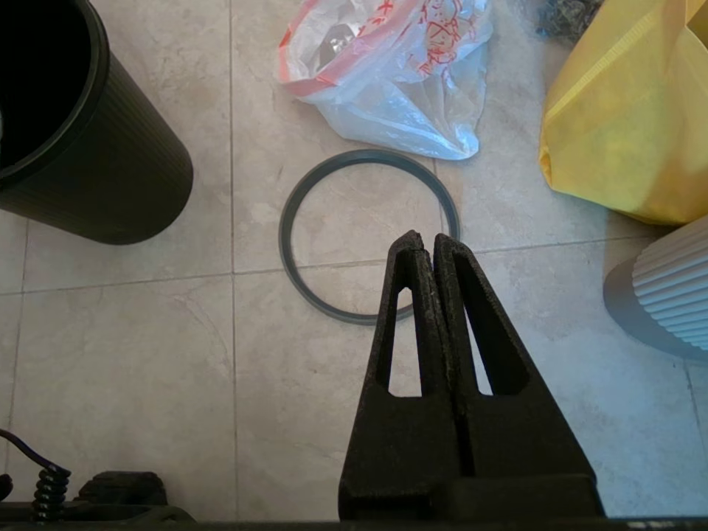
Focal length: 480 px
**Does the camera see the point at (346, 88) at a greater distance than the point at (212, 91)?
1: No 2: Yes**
1

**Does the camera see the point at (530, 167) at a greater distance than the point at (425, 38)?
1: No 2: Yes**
2

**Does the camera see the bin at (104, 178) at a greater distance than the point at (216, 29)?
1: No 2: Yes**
1

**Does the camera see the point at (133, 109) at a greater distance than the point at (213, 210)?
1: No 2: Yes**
1

